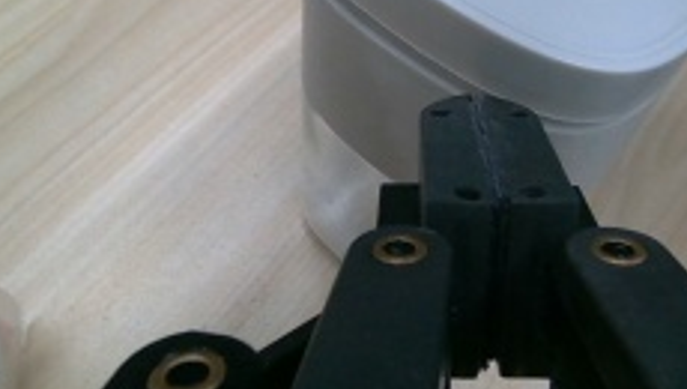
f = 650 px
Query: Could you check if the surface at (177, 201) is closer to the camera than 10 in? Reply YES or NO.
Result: YES
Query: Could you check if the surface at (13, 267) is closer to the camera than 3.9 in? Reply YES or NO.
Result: NO
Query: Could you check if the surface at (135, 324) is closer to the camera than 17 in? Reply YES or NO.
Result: YES
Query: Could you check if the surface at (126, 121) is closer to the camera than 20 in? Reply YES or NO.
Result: YES
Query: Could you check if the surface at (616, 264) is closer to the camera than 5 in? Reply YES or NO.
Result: YES
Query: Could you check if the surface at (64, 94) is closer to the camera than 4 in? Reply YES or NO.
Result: NO
